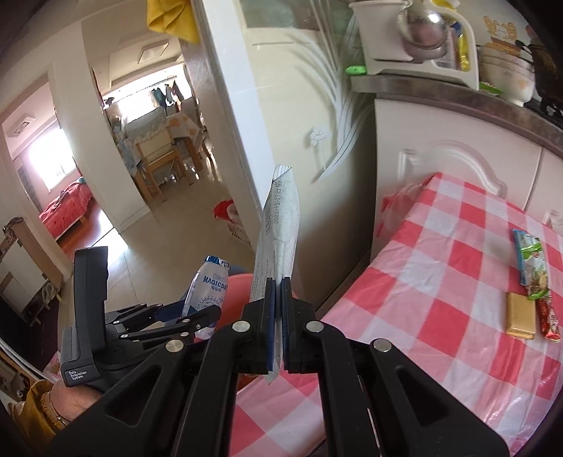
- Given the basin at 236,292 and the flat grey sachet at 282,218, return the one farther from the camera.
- The basin
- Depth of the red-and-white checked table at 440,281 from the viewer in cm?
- 20.6 cm
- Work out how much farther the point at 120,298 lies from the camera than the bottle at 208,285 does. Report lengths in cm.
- 89.6 cm
